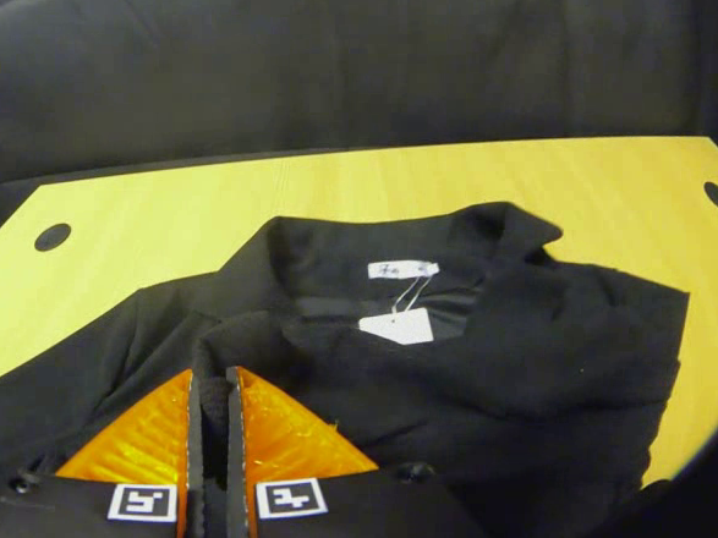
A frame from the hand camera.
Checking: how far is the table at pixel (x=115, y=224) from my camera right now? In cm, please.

34.9 centimeters

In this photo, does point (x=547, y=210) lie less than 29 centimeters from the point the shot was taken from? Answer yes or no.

no

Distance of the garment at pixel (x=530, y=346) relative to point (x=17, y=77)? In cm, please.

70.4 centimeters

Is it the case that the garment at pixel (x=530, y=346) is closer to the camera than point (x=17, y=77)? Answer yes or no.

yes

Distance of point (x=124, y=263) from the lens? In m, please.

0.306 meters

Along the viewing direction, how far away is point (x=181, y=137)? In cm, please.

49.1 centimeters

